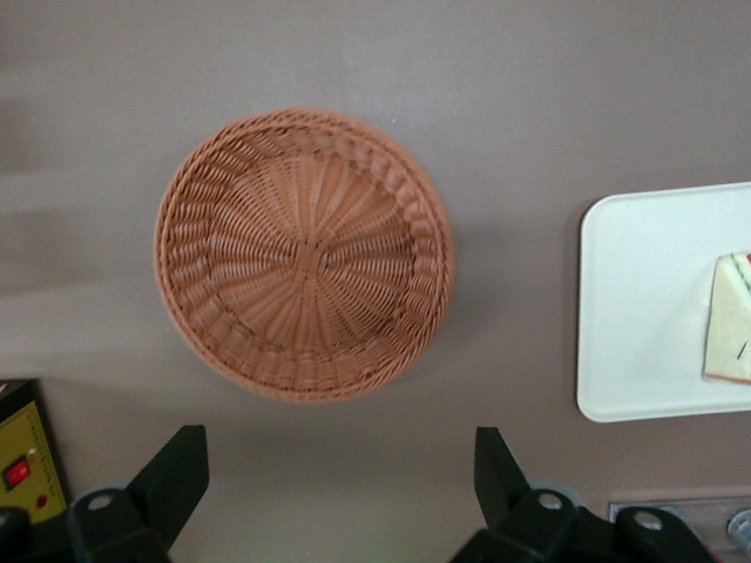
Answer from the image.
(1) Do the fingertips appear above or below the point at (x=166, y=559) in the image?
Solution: Above.
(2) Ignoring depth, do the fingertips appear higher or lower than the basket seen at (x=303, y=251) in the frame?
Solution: Lower.
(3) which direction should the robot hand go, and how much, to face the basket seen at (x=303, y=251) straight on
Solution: Left 6 centimetres / up 4 centimetres.
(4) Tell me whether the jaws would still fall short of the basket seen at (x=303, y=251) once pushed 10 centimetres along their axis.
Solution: Yes.
